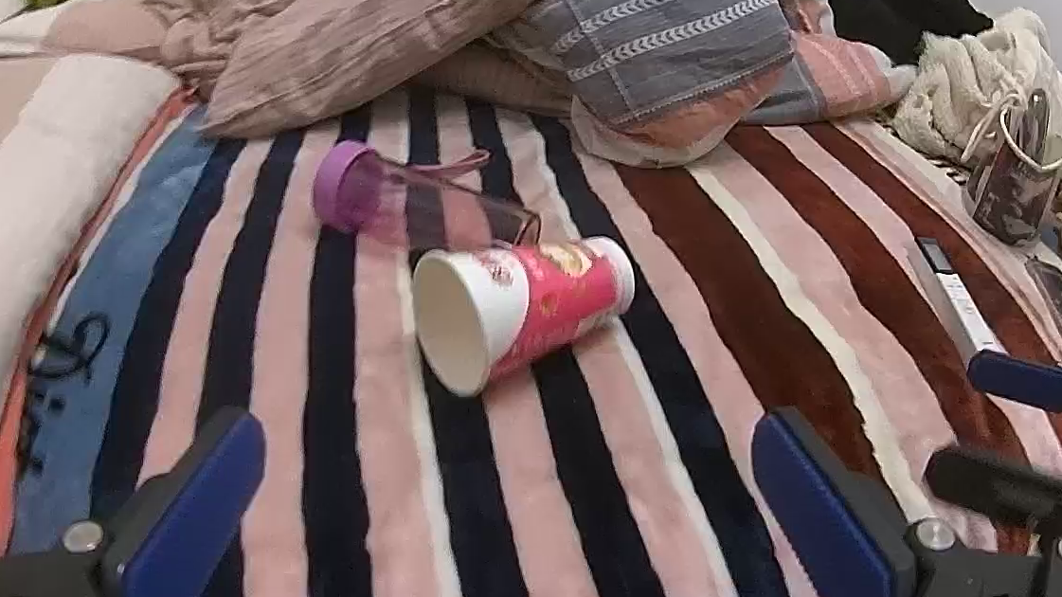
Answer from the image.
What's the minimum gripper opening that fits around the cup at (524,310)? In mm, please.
67 mm
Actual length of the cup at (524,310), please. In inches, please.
5.2 in
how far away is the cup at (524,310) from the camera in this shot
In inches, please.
12.1 in
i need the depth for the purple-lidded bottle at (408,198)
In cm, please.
42.4 cm
